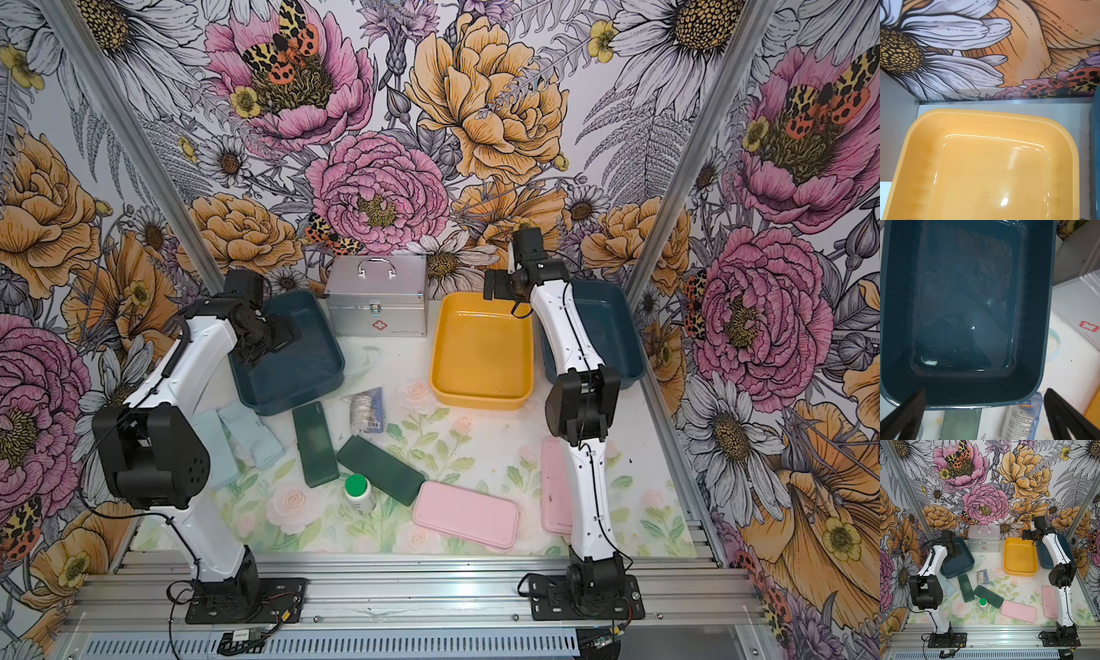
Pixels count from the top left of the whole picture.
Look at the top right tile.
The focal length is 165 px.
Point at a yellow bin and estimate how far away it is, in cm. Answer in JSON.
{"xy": [986, 166], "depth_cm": 28.7}
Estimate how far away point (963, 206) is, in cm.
27.8
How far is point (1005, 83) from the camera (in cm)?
29.0
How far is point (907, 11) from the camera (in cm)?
17.3
